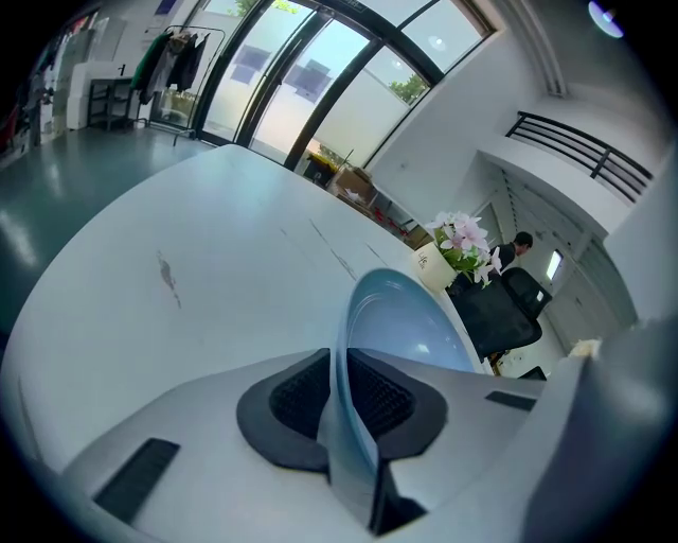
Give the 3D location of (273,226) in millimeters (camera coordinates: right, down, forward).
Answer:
(-77, -51, 177)

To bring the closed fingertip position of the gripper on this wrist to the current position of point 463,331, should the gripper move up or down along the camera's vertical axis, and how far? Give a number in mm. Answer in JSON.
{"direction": "down", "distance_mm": 120}

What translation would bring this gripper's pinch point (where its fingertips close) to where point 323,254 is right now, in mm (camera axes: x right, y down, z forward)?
(-28, -74, 91)

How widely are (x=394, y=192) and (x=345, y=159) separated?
90.1cm

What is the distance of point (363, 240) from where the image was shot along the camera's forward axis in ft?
1.014

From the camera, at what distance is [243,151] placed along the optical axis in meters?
0.255

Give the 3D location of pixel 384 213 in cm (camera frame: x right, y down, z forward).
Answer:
(62.2, -78.3, 210.8)

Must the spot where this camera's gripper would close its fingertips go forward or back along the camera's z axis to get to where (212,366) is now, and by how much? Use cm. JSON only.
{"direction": "back", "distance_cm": 3.8}

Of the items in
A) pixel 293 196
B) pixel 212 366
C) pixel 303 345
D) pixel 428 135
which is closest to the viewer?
pixel 212 366

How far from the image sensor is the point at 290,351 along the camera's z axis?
10.7cm

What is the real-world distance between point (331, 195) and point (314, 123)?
7.191ft

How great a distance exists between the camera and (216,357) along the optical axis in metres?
0.076

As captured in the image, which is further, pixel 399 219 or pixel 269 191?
pixel 399 219

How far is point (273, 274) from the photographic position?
0.138 meters

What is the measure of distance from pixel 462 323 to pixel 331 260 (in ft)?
1.517

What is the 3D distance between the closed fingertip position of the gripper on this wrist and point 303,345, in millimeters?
36

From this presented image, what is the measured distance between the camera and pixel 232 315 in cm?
9.7

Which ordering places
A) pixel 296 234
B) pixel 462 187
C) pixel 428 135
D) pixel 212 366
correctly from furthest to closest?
pixel 462 187 > pixel 428 135 > pixel 296 234 > pixel 212 366

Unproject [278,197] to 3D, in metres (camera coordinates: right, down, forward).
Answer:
(-0.092, -0.109, 0.221)

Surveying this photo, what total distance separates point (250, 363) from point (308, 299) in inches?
2.87

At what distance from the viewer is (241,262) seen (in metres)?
0.124

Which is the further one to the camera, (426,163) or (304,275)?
(426,163)

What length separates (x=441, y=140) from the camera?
1.671 metres

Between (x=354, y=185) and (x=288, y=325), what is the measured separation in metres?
2.048

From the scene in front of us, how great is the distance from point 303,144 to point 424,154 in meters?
1.709

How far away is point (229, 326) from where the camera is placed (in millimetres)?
91

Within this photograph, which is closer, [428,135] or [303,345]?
[303,345]
